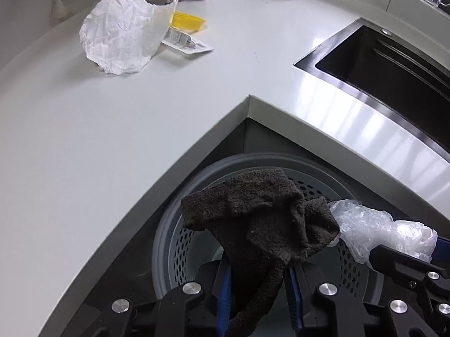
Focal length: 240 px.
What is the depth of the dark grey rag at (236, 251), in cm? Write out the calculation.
Physical span ≈ 5.8 cm
Edges: (181, 201), (279, 289)
Span in the image = √((279 - 181)² + (289 - 201)²) = 132 px
Distance from the camera = focal length × physical span / span in the image = 240 × 5.8 / 132 = 10.5 cm
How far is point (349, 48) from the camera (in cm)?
44.6
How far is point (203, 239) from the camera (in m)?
0.36
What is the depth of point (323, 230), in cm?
10.6
